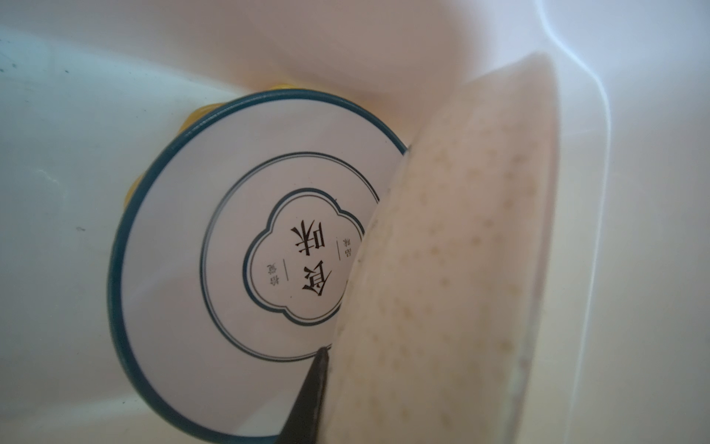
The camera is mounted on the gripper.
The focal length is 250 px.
| viewer distance to the surface at (102,236) | 0.136 m |
| straight-line distance the surface at (64,367) to the surface at (332,221) | 0.164 m |
| the surface at (70,198) distance to camera | 0.130 m |
